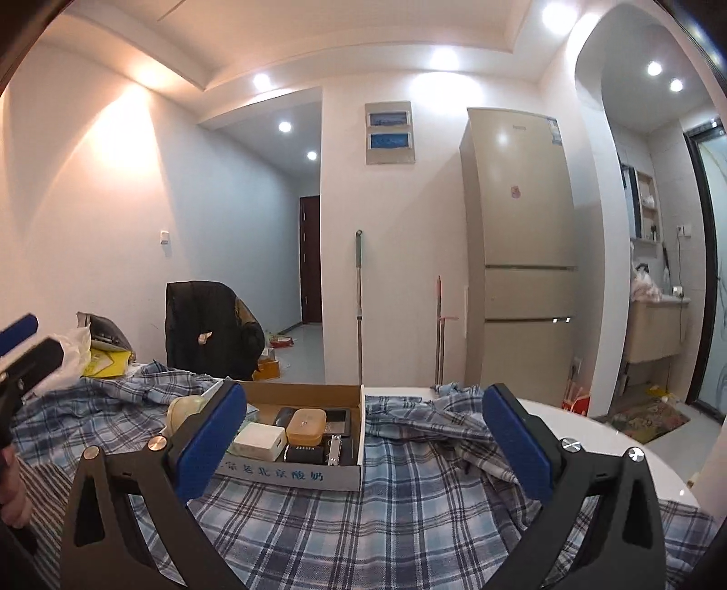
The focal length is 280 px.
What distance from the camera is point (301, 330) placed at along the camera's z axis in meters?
4.214

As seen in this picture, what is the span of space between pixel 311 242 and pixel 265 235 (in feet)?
3.840

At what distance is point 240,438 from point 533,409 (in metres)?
0.427

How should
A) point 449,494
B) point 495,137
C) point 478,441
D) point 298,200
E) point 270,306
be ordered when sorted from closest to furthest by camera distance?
point 449,494
point 478,441
point 495,137
point 270,306
point 298,200

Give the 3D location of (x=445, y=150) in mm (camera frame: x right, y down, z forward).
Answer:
(545, -1000, 1580)

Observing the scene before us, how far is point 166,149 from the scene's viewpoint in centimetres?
160.1

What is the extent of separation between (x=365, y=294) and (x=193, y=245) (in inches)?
64.14

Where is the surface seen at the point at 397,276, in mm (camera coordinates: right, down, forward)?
(221, -170, 1732)

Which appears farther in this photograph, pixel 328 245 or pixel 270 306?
pixel 270 306

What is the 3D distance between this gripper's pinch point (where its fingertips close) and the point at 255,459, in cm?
19.1

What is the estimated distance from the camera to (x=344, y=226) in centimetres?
176.5

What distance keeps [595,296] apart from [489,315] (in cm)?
75.3

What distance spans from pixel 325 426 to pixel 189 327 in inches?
56.55

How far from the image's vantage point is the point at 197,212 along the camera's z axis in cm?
213.6

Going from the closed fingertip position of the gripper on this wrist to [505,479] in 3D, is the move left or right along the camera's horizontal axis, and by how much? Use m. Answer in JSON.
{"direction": "right", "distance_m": 0.135}

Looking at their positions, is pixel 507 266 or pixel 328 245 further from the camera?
pixel 328 245

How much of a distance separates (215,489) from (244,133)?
10.597ft

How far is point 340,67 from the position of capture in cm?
151.7

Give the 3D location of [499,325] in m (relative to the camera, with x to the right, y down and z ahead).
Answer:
(0.641, 0.104, 1.193)

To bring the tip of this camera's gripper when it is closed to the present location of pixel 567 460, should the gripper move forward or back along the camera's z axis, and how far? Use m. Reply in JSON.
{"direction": "back", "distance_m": 0.077}

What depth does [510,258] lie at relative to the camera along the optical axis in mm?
1144

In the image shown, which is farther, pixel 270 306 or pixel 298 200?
pixel 298 200

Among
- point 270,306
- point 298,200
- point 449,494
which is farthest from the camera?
point 298,200

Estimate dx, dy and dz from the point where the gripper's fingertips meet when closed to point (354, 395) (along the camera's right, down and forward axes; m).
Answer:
(-0.014, 0.104, 0.282)

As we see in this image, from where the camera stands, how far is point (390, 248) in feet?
5.652

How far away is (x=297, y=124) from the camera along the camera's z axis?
238.5cm

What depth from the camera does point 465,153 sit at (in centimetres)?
135.2
